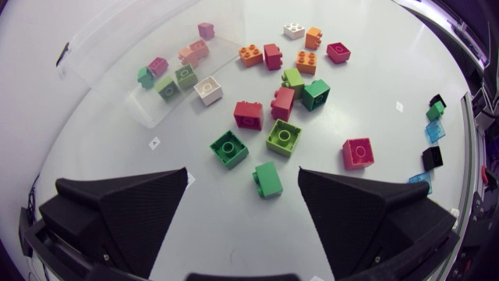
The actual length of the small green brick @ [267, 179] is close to 3.3 cm.
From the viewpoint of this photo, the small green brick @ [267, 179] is 16.4 cm away.
